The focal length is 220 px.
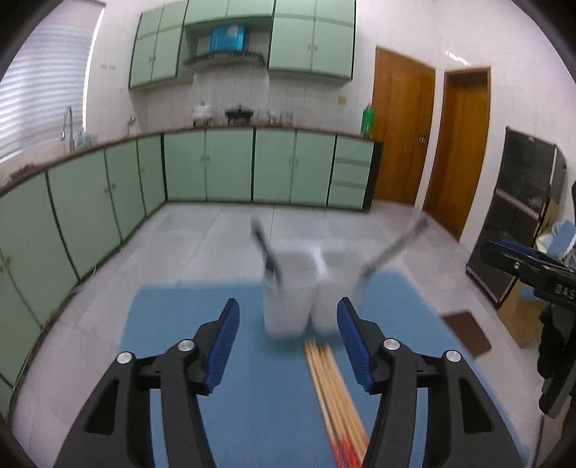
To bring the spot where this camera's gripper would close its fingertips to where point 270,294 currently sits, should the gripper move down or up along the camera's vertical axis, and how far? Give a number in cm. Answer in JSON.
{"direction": "down", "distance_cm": 2.6}

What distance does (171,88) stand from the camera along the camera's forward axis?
1.816 meters

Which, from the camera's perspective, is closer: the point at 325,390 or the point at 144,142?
the point at 325,390

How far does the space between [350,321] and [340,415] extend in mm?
209

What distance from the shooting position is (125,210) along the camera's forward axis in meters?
1.302

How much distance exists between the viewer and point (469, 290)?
1.168 meters

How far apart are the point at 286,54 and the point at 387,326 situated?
212.4cm

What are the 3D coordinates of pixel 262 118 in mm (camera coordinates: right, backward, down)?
(-223, -1782, -1159)

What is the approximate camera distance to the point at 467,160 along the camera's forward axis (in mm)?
1710

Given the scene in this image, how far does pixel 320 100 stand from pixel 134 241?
223.6 centimetres

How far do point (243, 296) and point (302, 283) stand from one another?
0.546 ft

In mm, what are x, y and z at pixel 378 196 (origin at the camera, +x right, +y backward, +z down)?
(1155, -2588, -613)

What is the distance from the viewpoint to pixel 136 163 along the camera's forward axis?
4.500 feet

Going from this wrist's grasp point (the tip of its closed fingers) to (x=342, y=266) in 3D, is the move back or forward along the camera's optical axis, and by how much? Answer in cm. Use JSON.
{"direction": "forward", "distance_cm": 15.4}

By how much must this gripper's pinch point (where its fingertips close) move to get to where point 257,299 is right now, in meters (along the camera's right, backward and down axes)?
(-0.051, -0.248, 0.062)

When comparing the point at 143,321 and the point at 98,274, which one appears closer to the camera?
the point at 143,321

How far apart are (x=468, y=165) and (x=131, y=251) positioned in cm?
324.3

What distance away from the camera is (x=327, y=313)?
306 mm

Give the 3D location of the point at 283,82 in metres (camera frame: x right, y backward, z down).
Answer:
(-0.040, -1.895, -1.724)

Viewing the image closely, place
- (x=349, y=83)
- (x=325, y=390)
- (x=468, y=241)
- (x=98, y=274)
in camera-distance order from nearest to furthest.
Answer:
(x=325, y=390) → (x=98, y=274) → (x=468, y=241) → (x=349, y=83)

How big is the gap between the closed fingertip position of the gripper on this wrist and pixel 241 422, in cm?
19.2

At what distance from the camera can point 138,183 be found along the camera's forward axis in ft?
4.765

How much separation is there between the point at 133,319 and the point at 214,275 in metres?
0.898

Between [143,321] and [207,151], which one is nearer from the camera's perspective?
[143,321]

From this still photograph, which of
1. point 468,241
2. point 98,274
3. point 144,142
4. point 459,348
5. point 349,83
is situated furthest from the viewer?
point 349,83

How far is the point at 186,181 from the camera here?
194.3 cm

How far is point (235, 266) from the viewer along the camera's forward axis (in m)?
1.274
